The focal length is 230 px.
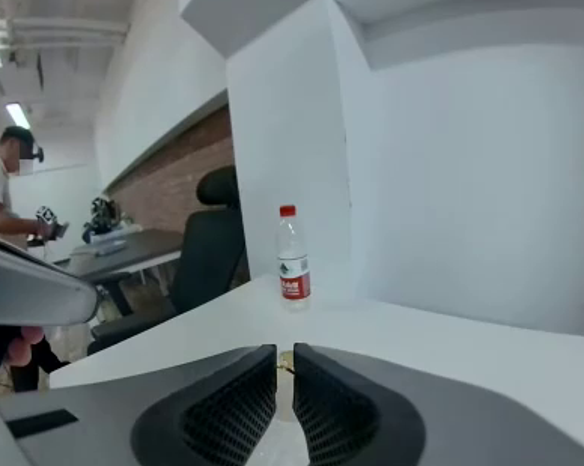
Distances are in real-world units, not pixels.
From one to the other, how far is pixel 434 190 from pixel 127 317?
0.834m

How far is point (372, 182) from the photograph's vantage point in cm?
53.0

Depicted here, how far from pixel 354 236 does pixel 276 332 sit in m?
0.254

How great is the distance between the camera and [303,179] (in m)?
0.530

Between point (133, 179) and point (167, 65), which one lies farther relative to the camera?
point (133, 179)

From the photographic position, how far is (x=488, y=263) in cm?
45.1

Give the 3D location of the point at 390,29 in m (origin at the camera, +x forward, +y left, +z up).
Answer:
(0.449, -0.264, 0.532)

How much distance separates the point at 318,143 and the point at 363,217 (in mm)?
194

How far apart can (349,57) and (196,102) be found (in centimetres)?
71.4

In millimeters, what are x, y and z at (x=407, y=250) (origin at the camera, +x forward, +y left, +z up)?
(583, -313, -47)

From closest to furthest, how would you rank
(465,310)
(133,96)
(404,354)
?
1. (404,354)
2. (465,310)
3. (133,96)

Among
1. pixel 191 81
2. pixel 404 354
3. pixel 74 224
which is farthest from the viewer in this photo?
pixel 74 224

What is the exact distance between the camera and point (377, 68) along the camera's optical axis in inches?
20.00

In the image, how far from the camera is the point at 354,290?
50.2 centimetres

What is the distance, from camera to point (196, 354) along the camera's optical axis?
351 mm

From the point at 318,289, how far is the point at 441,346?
31.0cm

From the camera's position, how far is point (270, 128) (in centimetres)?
56.1

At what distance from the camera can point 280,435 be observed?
0.690 feet

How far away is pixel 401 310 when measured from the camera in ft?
1.411

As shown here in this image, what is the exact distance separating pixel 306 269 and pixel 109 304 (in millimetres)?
3005

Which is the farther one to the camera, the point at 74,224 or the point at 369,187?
the point at 74,224

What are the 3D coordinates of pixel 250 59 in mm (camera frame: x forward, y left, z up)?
(546, 114, 496)

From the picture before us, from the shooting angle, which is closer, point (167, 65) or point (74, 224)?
point (167, 65)
